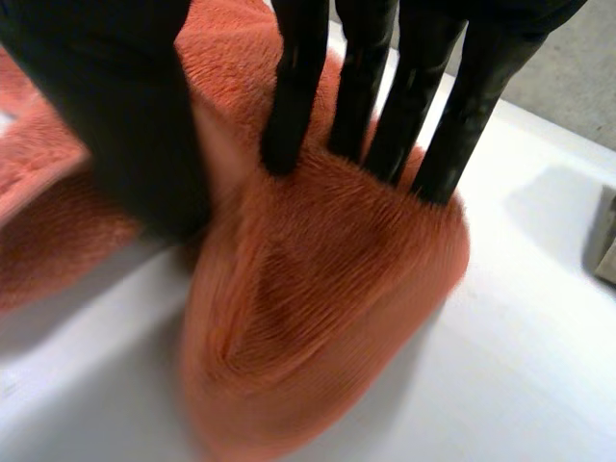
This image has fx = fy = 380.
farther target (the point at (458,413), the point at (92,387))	The point at (458,413)
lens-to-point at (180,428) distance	8.8 cm
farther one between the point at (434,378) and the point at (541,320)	The point at (541,320)
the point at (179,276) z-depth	11.6 cm
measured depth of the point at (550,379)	13.1 cm
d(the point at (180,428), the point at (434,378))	7.5 cm
